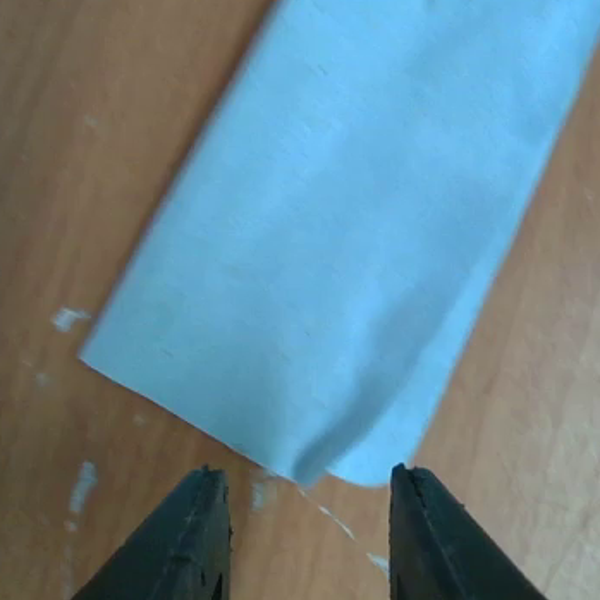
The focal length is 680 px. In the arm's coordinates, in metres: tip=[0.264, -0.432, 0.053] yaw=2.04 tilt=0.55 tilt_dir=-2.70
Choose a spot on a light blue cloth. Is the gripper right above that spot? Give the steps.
Light blue cloth: at (294, 305)
Where the gripper would land: (305, 459)
Offset right in the picture ≈ -0.002 m
Offset up in the picture ≈ 0.031 m
Picture right, in the arm's axes = (cos(yaw), sin(yaw)) = (cos(2.04), sin(2.04)) = (-0.452, 0.892)
Picture up, in the arm's axes = (-sin(yaw), cos(yaw)) = (-0.892, -0.452)
Move = offset right × picture right + offset up × picture up = -0.002 × (-0.452, 0.892) + 0.031 × (-0.892, -0.452) = (-0.027, -0.016) m
Target = tip + move = (0.264, -0.432) + (-0.027, -0.016) = (0.237, -0.448) m
Length of the move = √((-0.027)² + (-0.016)²) = 0.031 m
Lined up (within 0.02 m)? 0.031 ≥ 0.02, so no
